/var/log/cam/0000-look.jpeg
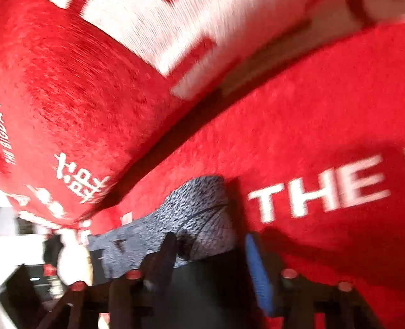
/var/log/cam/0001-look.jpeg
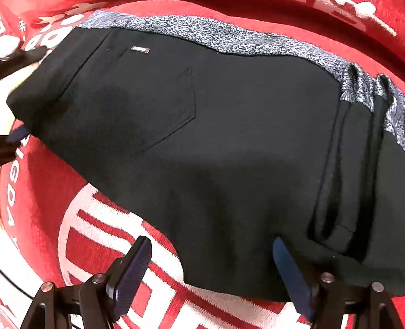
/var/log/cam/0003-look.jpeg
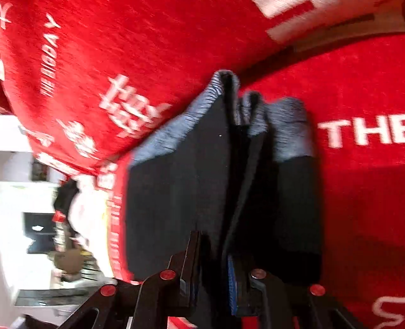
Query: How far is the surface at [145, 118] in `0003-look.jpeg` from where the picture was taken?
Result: 36.0 centimetres.
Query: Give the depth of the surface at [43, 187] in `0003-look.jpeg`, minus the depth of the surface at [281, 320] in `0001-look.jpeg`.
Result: 266.0 centimetres.
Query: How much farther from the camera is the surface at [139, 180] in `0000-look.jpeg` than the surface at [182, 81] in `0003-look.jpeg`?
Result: 5.6 centimetres.
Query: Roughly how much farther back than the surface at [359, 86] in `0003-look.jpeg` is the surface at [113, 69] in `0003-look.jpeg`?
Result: 14.0 centimetres.
